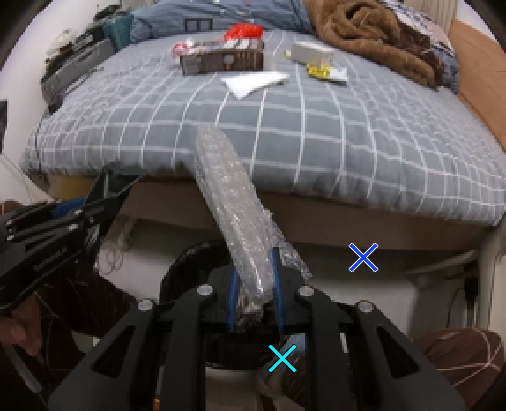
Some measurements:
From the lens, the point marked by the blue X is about 0.64 metres away.
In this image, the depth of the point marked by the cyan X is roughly 0.42 metres.
